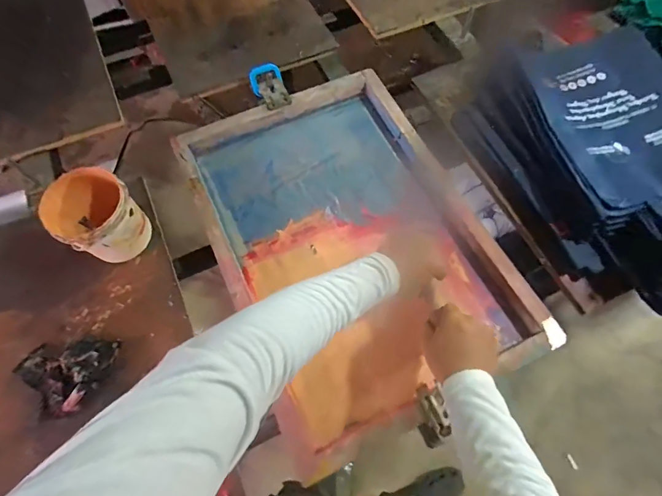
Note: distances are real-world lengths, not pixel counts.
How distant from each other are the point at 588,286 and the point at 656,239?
123 millimetres

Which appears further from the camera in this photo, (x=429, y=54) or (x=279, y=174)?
(x=429, y=54)

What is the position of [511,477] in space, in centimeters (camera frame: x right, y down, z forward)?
(17.0, 21.7, 35.1)

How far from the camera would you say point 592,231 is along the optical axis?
0.632m

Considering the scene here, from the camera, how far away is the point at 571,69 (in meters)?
0.797

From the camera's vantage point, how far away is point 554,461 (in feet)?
4.621

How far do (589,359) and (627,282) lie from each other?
1084 millimetres

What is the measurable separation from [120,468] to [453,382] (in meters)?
0.349

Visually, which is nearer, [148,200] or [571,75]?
[148,200]

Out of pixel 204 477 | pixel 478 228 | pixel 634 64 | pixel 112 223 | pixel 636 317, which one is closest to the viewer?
pixel 204 477

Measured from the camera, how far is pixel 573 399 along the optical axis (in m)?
1.476

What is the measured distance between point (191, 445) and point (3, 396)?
0.531 metres

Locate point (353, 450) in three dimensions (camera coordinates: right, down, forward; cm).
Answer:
(3.2, 28.7, 52.7)

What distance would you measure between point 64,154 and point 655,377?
2641 mm

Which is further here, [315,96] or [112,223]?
[315,96]

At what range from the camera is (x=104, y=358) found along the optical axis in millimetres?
595

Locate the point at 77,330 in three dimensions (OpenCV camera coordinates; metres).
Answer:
(-0.424, 0.138, 0.622)

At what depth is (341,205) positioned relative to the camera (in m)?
0.723

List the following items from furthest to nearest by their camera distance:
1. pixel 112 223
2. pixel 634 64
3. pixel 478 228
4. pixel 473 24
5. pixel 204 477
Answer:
pixel 473 24
pixel 634 64
pixel 478 228
pixel 112 223
pixel 204 477

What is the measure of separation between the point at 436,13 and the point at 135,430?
3.602 ft

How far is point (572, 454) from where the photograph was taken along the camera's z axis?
1391 millimetres

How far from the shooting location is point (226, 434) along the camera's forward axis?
11.34 inches

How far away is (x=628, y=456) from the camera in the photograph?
1298 millimetres
